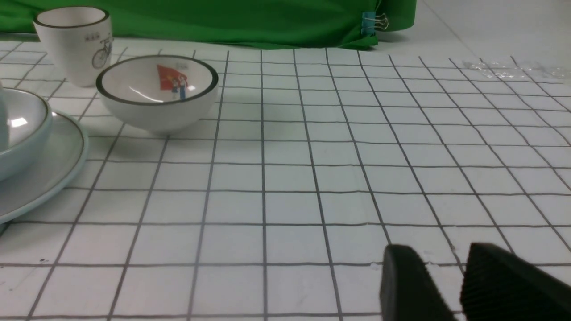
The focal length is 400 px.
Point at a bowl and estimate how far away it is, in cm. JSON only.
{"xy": [157, 89], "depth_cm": 43.9}
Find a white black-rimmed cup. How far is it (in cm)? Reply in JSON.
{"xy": [72, 27], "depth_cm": 44.5}
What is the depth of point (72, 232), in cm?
30.3
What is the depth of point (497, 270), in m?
0.106
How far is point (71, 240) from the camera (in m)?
0.298
